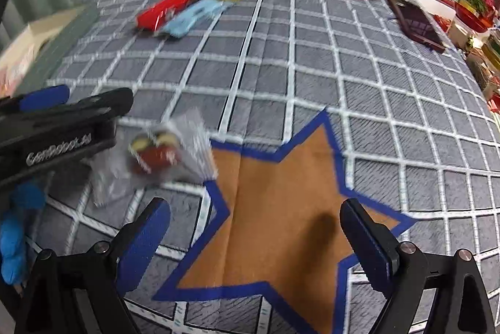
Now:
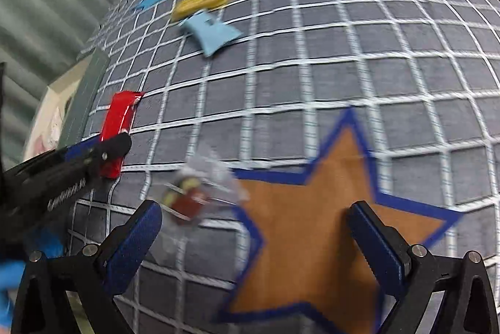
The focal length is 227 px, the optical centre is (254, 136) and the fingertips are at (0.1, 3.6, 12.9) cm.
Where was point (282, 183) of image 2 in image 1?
[254, 158]
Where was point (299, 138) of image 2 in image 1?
[276, 124]
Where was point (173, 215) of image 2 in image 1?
[138, 165]
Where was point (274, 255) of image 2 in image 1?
[235, 229]
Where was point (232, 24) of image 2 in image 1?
[231, 20]
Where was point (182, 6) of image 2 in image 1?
out of view
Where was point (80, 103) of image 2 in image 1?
[59, 47]
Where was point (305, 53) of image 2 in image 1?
[293, 60]
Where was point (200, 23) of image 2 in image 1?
[201, 11]
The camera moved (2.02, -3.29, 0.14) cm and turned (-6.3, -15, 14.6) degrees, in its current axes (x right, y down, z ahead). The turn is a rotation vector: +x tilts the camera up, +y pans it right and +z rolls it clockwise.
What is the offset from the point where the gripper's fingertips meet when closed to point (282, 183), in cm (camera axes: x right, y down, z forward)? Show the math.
Match in image 1: (254, 158)
Lens distortion: small
Corrected for the turn = (254, 158) rotated by (6.3, 15, -14.6) degrees = (317, 125)
Shift in y = 125 − 183 = -58 px
Pixels from centre = 125 − 136 = -11 px
Depth = (focal length × move down − pixels from centre × move ahead) / shift = (227 × (-3.29) − (-11) × 0.14) / (-58) = (-746.83 − (-1.54)) / (-58) = -745.29 / (-58) = 12.8 cm
Right of the camera = (x − centre x) × depth / focal length = (282 − 254) × 12.8 / 227 = 1.6 cm
Down from the camera = (y − centre y) × depth / focal length = (183 − 136) × 12.8 / 227 = 2.7 cm
Offset = (right, down, depth) − fingertips = (1.6, 2.7, 12.8) − (0.1, 3.6, 12.9) = (1.5, -0.9, -0.1) cm
Between the fingers? yes
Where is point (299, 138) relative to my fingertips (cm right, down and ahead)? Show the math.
Match in image 1: (276, 124)
Lens distortion: small
Corrected for the turn = (276, 124) rotated by (6.3, 15, -14.6) degrees = (332, 84)
Shift in y = 84 − 138 = -54 px
Pixels from centre = 84 − 136 = -52 px
Depth = (focal length × move down − pixels from centre × move ahead) / shift = (227 × (-3.29) − (-52) × 0.14) / (-54) = (-746.83 − (-7.28)) / (-54) = -739.55 / (-54) = 13.7 cm
Right of the camera = (x − centre x) × depth / focal length = (299 − 254) × 13.7 / 227 = 2.7 cm
Down from the camera = (y − centre y) × depth / focal length = (138 − 136) × 13.7 / 227 = 0.1 cm
Offset = (right, down, depth) − fingertips = (2.7, 0.1, 13.7) − (0.1, 3.6, 12.9) = (2.6, -3.5, 0.8) cm
Between the fingers? no
